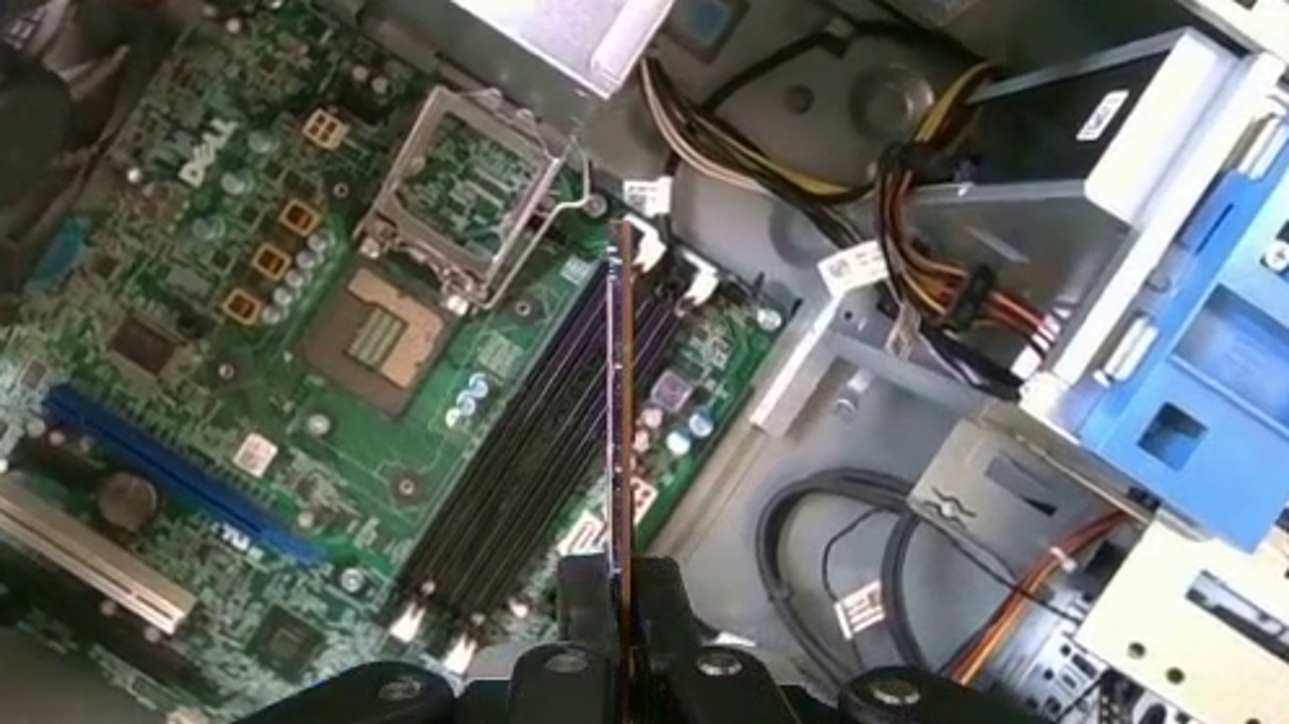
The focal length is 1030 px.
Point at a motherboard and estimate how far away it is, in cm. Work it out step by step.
Position in the image: (273, 437)
Endpoints: (133, 691), (478, 91)
Size in pixels = sqrt((478 - 133)^2 + (691 - 91)^2) = 692 px
Real size: about 24.4 cm
Distance = focal length * real size / size in pixels = 1030 * 24.4 / 692 = 36.3 cm
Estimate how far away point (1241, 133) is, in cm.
20.4
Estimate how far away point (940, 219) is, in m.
0.309
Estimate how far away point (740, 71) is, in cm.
35.8
